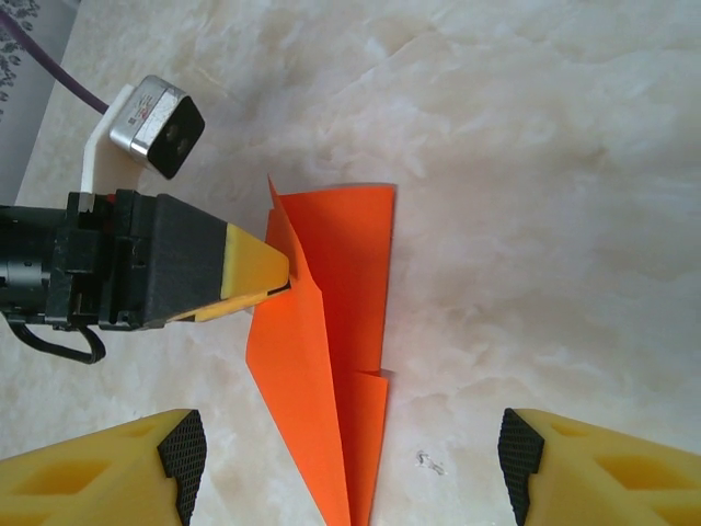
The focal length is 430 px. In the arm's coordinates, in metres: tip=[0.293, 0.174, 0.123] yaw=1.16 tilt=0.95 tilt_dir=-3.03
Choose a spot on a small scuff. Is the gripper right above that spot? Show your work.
Small scuff: at (429, 465)
Where the gripper would land: (504, 422)
Offset right in the image ≈ -0.035 m
Offset up in the image ≈ -0.019 m
Image right, in the arm's axes = (cos(yaw), sin(yaw)) = (cos(1.16), sin(1.16)) = (0.399, 0.917)
Image up, in the arm's axes = (-sin(yaw), cos(yaw)) = (-0.917, 0.399)
Move = offset right × image right + offset up × image up = -0.035 × (0.399, 0.917) + (-0.019) × (-0.917, 0.399) = (0.003, -0.040) m
Target = tip + move = (0.293, 0.174) + (0.003, -0.040) = (0.296, 0.134) m
Distance to move = √(0.003² + (-0.040)²) = 0.040 m
Lined up (within 0.02 m)? 0.040 ≥ 0.02, so no
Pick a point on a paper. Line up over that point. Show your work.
Paper: at (340, 263)
Where the gripper would land: (504, 422)
Offset right in the image ≈ -0.081 m
Offset up in the image ≈ 0.086 m
Image right, in the arm's axes = (cos(yaw), sin(yaw)) = (cos(1.16), sin(1.16)) = (0.399, 0.917)
Image up, in the arm's axes = (-sin(yaw), cos(yaw)) = (-0.917, 0.399)
Move = offset right × image right + offset up × image up = -0.081 × (0.399, 0.917) + 0.086 × (-0.917, 0.399) = (-0.111, -0.040) m
Target = tip + move = (0.293, 0.174) + (-0.111, -0.040) = (0.182, 0.134) m
Distance to move = √((-0.111)² + (-0.040)²) = 0.118 m
Lined up to begin with (within 0.02 m)? 0.118 ≥ 0.02, so no
